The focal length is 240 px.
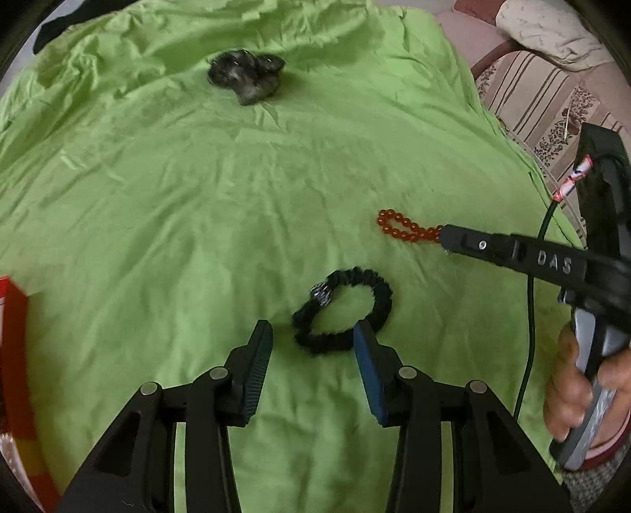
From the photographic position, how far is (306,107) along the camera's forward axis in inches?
9.79

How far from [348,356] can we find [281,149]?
0.17 m

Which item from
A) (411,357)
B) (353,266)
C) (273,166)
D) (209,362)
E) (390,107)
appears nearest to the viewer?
(209,362)

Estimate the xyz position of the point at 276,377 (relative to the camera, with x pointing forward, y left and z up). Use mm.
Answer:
(114, 19, -59)

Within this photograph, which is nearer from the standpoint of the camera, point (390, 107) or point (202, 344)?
point (202, 344)

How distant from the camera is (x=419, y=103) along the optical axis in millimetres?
294

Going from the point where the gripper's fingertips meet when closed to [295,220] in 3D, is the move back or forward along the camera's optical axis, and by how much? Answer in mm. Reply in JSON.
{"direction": "forward", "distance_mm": 33}

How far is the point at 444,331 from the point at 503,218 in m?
0.20

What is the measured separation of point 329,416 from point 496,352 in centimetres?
14.3

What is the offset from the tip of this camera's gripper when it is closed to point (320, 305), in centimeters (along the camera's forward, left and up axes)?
(0.8, -0.4, 1.0)

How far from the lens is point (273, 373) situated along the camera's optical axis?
11.5 centimetres

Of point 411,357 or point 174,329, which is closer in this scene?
point 174,329

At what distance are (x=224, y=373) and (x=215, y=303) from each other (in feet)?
0.18

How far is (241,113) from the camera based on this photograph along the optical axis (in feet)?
0.72

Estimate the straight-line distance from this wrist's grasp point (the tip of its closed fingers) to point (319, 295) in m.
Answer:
0.02

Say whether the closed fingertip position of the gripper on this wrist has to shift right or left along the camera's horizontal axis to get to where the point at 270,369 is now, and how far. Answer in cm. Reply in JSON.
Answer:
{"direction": "left", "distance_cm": 2.2}

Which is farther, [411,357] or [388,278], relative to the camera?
[388,278]

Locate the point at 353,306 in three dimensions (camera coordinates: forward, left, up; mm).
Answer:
(144, -24, -26)

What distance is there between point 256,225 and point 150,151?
0.14m

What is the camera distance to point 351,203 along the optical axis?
0.19m

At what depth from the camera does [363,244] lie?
169 mm

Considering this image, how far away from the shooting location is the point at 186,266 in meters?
0.13

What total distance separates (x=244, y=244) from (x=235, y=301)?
0.121 ft

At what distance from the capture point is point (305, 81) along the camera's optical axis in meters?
0.28

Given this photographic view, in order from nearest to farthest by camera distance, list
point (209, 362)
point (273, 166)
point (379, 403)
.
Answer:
point (379, 403), point (209, 362), point (273, 166)

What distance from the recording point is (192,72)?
22.7 centimetres

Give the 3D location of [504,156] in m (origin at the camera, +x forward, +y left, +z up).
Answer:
(0.306, -0.346, 0.194)
